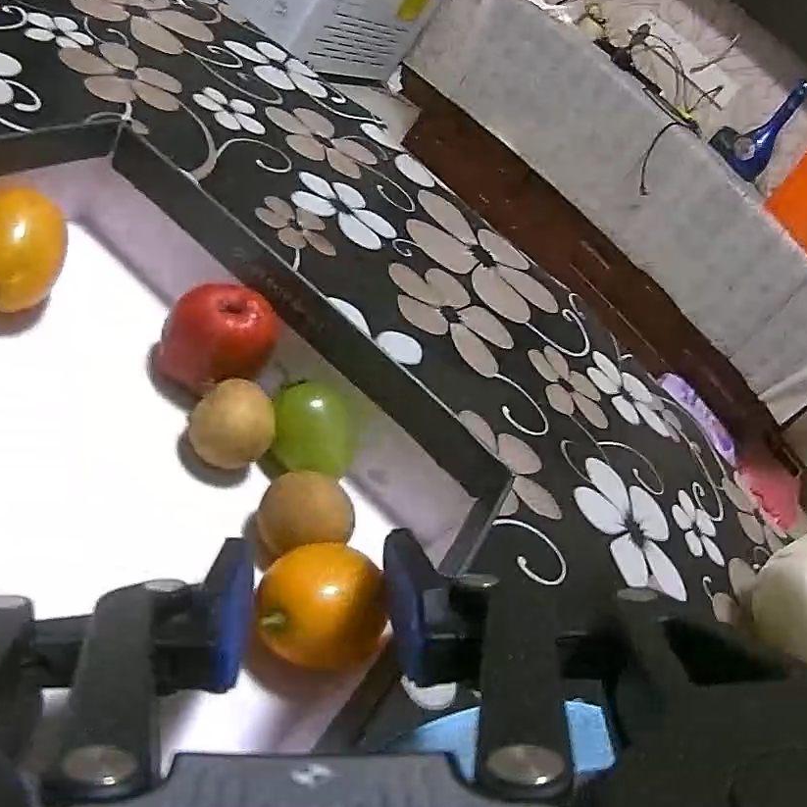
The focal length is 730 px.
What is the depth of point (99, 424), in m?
0.197
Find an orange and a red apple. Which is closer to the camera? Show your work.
Orange: at (322, 595), depth ≈ 13.9 cm
Red apple: at (218, 334), depth ≈ 20.4 cm
Compare the depths: 13.9 < 20.4
Closer: orange
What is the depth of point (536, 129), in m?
1.609
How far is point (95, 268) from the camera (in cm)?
23.8
